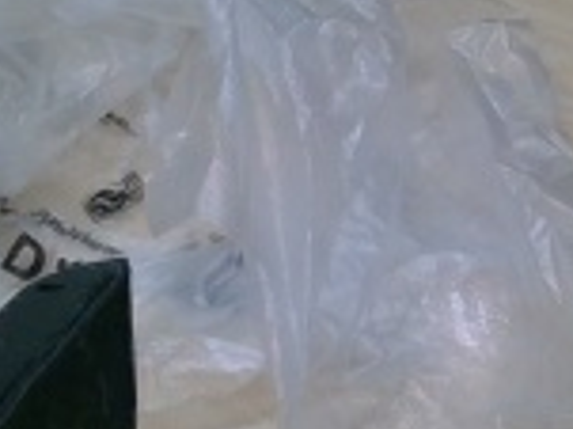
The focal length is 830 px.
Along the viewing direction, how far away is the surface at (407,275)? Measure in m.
Looks like 0.225 m.

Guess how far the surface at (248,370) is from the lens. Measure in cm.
21.6 cm or so.

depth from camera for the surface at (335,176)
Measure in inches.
About 9.2 in from the camera.

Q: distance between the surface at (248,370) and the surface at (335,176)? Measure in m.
I get 0.060 m.

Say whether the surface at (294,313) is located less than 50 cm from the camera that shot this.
Yes

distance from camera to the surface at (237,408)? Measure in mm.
That's 209 mm.

